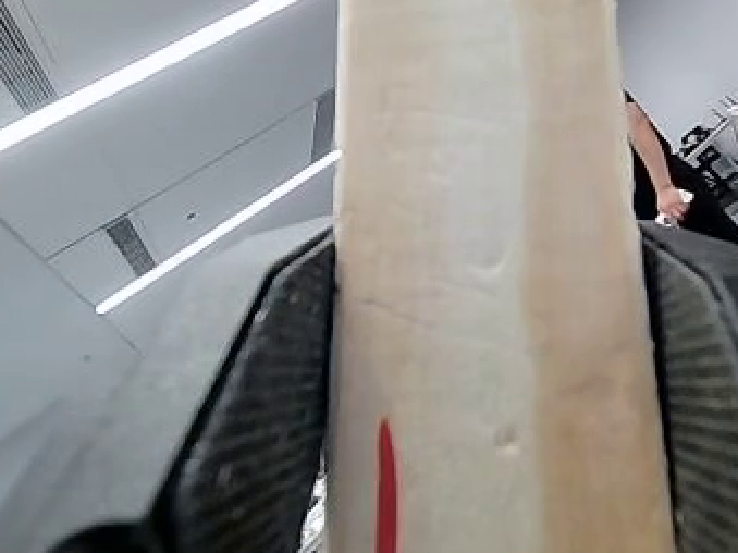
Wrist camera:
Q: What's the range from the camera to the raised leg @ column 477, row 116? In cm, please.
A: Approx. 8.2 cm.
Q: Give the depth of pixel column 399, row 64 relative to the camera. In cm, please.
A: Approx. 8.6 cm.
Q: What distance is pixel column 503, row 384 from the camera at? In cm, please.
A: Approx. 7.6 cm.
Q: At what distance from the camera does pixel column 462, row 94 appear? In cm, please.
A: Approx. 8.3 cm.
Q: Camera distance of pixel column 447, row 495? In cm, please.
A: Approx. 7.6 cm.
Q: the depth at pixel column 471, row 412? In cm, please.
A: Approx. 7.7 cm.
